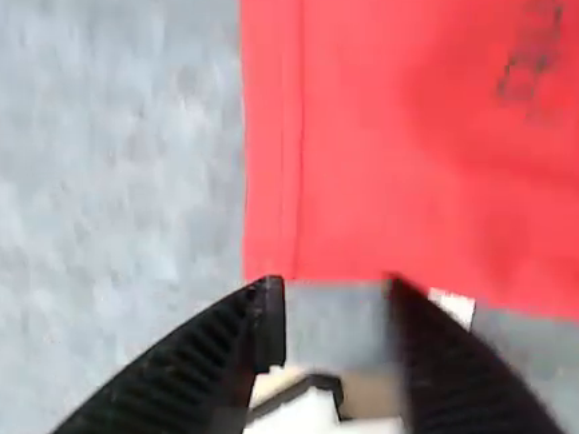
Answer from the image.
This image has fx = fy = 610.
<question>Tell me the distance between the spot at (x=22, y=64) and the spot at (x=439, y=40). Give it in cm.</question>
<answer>12.5</answer>
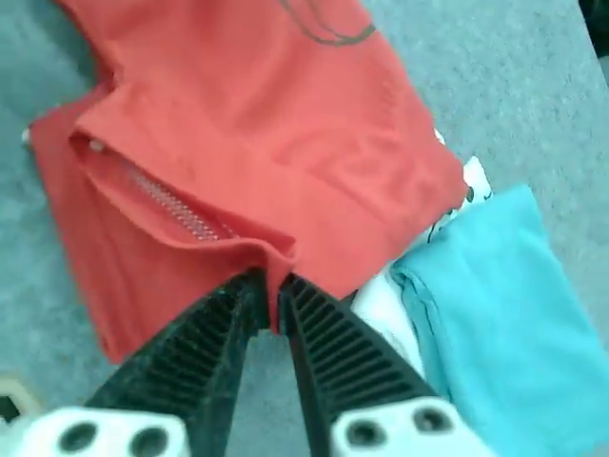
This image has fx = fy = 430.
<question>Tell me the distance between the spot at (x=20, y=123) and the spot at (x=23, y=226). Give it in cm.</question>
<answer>4.1</answer>
